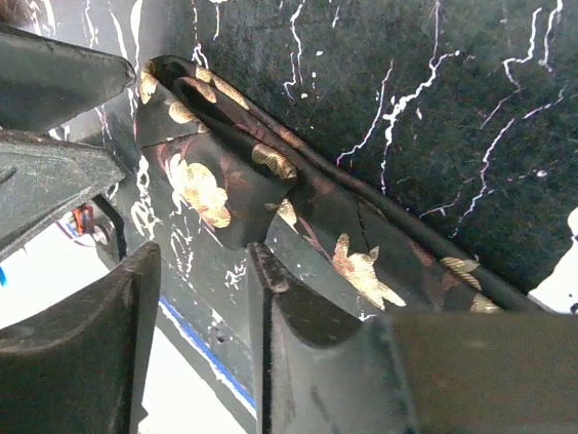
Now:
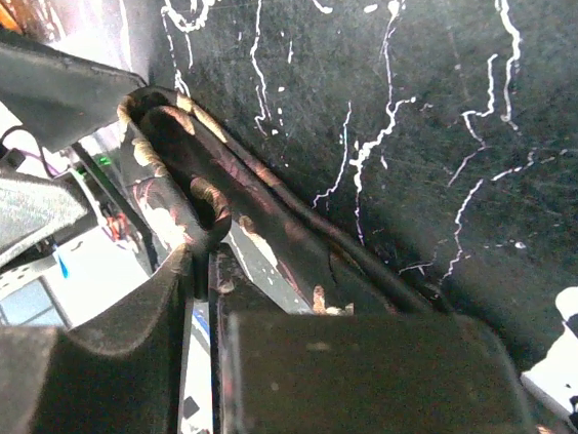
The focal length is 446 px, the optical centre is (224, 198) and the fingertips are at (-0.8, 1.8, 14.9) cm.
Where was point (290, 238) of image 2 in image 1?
[318, 193]
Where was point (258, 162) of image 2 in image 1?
[282, 126]
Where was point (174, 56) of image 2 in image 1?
[197, 29]
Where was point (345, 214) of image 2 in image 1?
[370, 169]
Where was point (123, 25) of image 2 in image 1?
out of view
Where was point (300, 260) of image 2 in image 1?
[324, 211]
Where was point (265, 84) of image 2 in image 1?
[302, 50]
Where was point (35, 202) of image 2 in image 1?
[73, 170]
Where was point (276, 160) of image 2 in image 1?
[301, 123]
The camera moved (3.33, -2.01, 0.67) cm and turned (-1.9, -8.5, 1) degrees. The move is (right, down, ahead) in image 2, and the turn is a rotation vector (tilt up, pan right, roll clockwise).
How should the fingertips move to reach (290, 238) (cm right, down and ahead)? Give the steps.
In image 1: (318, 193)
Lens distortion: small
Without the rotation = (318, 193) rotated by (1.9, 8.5, -1) degrees = (390, 175)
Parallax in x = 390 - 290 = 100 px
Pixels from centre = 390 - 224 = 166 px
Depth = (focal length * move right - pixels from centre * move ahead) / parallax = (446 * 3.33 - 166 * 0.67) / 100 = (1485.18 - 111.22) / 100 = 1373.96 / 100 = 13.7 cm
Right of the camera = (x - centre x) * depth / focal length = (290 - 224) * 13.7 / 446 = 2.0 cm
Down from the camera = (y - centre y) * depth / focal length = (238 - 198) * 13.7 / 446 = 1.2 cm
From the fingertips = (right, down, depth) - fingertips = (2.0, 1.2, 13.7) - (-0.8, 1.8, 14.9) = (2.8, -0.6, -1.2) cm
Is that point where the fingertips would close? maybe
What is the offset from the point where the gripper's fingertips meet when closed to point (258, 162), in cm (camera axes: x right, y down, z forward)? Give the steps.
In image 1: (282, 126)
Lens distortion: small
Without the rotation = (282, 126) rotated by (1.9, 8.5, -1) degrees = (350, 107)
Parallax in x = 350 - 258 = 92 px
Pixels from centre = 350 - 224 = 126 px
Depth = (focal length * move right - pixels from centre * move ahead) / parallax = (446 * 3.33 - 126 * 0.67) / 92 = (1485.18 - 84.42) / 92 = 1400.76 / 92 = 15.2 cm
Right of the camera = (x - centre x) * depth / focal length = (258 - 224) * 15.2 / 446 = 1.2 cm
Down from the camera = (y - centre y) * depth / focal length = (162 - 198) * 15.2 / 446 = -1.2 cm
From the fingertips = (right, down, depth) - fingertips = (1.2, -1.2, 15.2) - (-0.8, 1.8, 14.9) = (2.0, -3.0, 0.3) cm
Is that point where the fingertips would close? no
